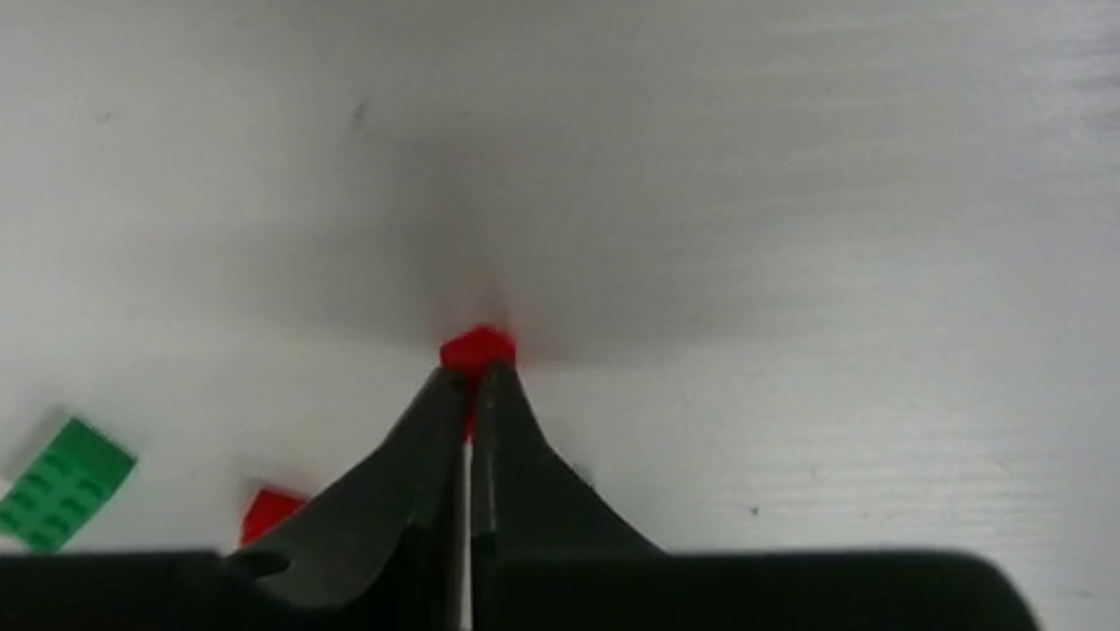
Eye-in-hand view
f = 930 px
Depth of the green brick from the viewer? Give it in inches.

I'd say 7.1 inches.

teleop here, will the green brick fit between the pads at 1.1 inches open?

Yes.

